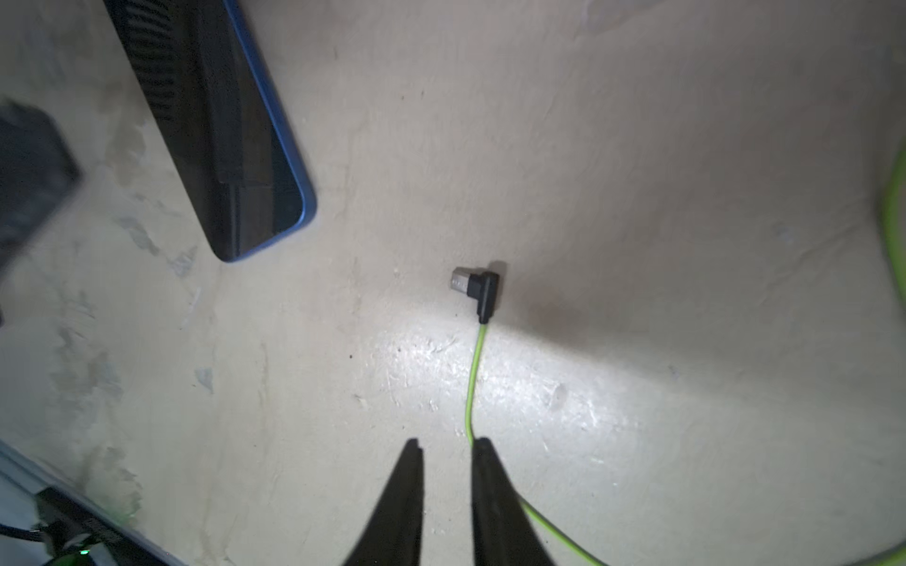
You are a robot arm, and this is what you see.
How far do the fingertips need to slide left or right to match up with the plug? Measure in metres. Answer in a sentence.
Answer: I'd say 0.011 meters right.
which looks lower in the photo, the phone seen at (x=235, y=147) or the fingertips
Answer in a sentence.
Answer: In the photo, the fingertips appear lower than the phone seen at (x=235, y=147).
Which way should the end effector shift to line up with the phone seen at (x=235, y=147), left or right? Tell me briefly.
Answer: My answer: left.
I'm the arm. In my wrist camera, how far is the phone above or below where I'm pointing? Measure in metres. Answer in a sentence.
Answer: Shift 0.072 meters up to line up.
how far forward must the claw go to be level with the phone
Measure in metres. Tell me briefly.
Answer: 0.108 meters along the approach axis.
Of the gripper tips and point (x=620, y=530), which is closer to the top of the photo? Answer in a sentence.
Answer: The gripper tips are nearer the top of the photo than point (x=620, y=530).
